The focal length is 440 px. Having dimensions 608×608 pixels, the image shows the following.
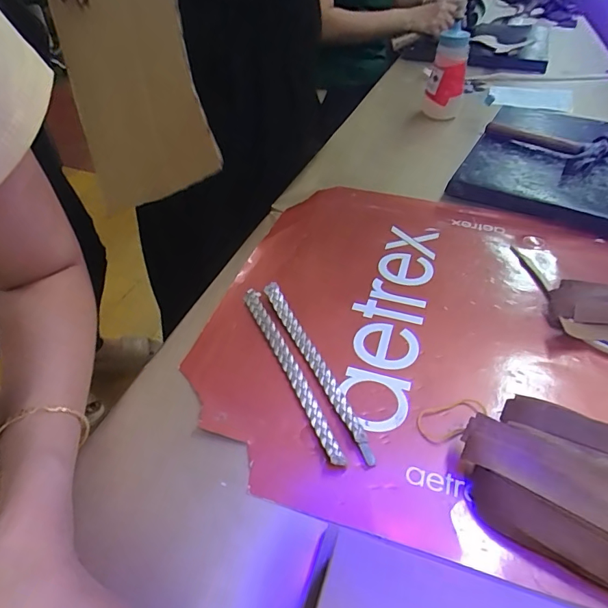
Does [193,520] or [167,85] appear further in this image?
[167,85]

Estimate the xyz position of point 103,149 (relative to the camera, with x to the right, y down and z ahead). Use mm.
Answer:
(-228, -175, 500)

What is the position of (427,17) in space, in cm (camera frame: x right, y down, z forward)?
(28.8, -66.7, 102.3)

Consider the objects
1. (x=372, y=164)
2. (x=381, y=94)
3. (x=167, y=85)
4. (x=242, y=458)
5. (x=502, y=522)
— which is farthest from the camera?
(x=381, y=94)

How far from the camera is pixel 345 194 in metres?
0.575

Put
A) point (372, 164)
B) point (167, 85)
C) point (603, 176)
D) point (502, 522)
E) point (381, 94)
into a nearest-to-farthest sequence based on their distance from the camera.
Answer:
1. point (502, 522)
2. point (167, 85)
3. point (603, 176)
4. point (372, 164)
5. point (381, 94)

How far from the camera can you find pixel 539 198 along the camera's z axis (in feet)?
1.713

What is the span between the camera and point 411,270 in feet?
1.492

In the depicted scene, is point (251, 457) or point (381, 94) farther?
point (381, 94)

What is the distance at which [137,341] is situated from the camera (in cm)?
124.3

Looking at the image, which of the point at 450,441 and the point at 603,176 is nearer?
the point at 450,441

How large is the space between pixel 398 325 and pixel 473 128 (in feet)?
1.733

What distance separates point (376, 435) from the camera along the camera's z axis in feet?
1.047

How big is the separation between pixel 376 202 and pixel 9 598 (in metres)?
0.498

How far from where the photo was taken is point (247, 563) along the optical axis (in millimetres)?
263

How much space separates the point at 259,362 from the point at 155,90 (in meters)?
0.250

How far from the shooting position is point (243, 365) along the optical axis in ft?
1.210

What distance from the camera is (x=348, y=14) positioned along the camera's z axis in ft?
3.164

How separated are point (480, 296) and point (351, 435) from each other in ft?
0.654

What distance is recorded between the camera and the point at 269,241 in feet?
1.608

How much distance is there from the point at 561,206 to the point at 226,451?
468 mm

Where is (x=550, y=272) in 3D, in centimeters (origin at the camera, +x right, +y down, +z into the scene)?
(25.9, -3.3, 46.1)

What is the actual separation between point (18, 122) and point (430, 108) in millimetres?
697
